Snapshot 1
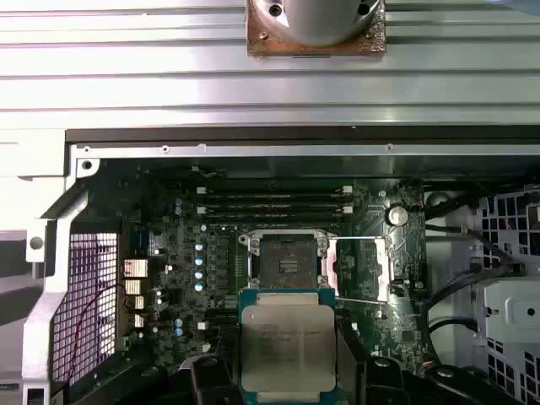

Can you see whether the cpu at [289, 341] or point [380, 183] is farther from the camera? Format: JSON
{"answer": "point [380, 183]"}

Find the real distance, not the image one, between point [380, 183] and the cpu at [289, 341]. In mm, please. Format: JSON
{"answer_mm": 243}

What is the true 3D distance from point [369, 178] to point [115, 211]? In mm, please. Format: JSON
{"answer_mm": 248}

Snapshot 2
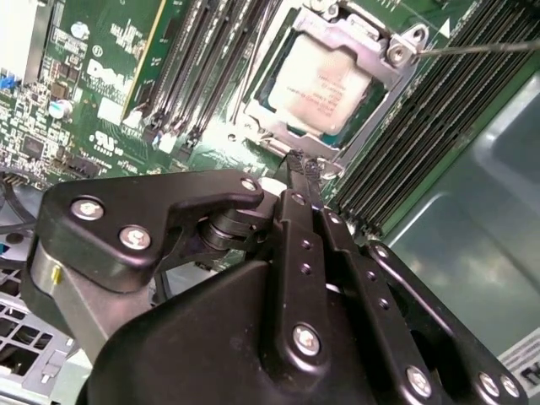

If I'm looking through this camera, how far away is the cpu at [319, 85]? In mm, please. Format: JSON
{"answer_mm": 170}

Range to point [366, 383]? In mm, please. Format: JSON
{"answer_mm": 69}

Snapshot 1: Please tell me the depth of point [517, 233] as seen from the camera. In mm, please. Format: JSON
{"answer_mm": 300}

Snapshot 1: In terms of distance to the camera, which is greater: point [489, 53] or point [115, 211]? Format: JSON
{"answer": "point [489, 53]"}

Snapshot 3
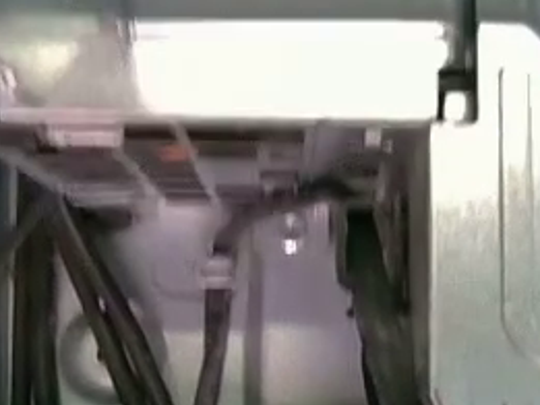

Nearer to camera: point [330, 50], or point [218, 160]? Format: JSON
{"answer": "point [330, 50]"}

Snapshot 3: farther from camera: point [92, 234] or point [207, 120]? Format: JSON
{"answer": "point [92, 234]"}

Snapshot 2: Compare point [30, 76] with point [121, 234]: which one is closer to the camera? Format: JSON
{"answer": "point [121, 234]"}

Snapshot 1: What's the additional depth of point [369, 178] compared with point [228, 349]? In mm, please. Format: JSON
{"answer_mm": 225}

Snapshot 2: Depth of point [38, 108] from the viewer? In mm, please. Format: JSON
{"answer_mm": 189}

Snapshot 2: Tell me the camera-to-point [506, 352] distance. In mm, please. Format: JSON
{"answer_mm": 122}

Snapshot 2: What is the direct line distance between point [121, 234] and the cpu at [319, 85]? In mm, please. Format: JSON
{"answer_mm": 133}

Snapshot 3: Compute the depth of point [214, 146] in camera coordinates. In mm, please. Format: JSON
{"answer_mm": 147}

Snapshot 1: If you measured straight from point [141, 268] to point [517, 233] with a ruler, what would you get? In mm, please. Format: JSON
{"answer_mm": 351}

